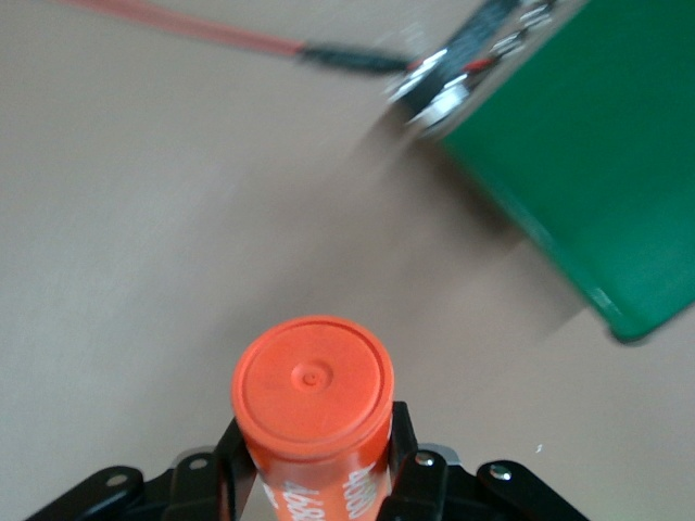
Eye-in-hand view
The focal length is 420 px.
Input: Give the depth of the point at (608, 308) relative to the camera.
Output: Close to 8.3 inches.
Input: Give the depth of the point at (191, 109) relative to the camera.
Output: Close to 9.1 inches.
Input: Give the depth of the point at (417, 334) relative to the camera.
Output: Close to 11.4 inches.
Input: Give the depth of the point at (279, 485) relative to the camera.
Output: Close to 4.6 inches.
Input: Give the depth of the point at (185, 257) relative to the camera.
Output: Close to 10.3 inches.
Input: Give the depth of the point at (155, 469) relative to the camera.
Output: Close to 12.8 inches.
